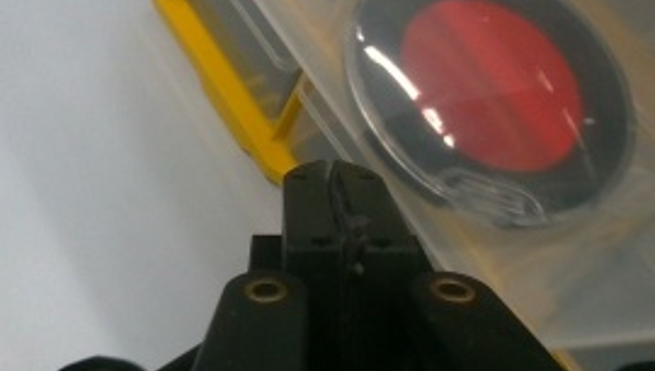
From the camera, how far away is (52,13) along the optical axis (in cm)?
32.6

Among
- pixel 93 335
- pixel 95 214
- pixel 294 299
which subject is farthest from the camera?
pixel 95 214

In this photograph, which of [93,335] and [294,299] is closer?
[294,299]

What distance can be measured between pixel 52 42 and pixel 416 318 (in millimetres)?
327

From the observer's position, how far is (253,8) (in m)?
0.252

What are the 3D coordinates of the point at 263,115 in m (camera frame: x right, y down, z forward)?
(-0.039, -0.042, 0.315)

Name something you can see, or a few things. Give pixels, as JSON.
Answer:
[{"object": "round red disc", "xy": [493, 86]}]

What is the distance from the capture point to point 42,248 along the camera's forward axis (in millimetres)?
271

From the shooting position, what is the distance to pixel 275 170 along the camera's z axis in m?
0.313

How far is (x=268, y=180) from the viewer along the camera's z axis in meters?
0.332

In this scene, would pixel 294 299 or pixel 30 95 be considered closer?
pixel 294 299

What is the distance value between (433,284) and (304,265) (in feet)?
0.063

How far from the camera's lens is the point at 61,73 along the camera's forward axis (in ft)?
1.024

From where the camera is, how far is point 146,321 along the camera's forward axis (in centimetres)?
27.6

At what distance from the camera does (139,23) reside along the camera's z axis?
34.5 cm

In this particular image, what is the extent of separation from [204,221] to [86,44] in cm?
14.1

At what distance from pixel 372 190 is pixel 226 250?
0.215 m

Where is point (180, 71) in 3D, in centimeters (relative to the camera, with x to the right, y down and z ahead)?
(-9.8, -7.6, 34.1)
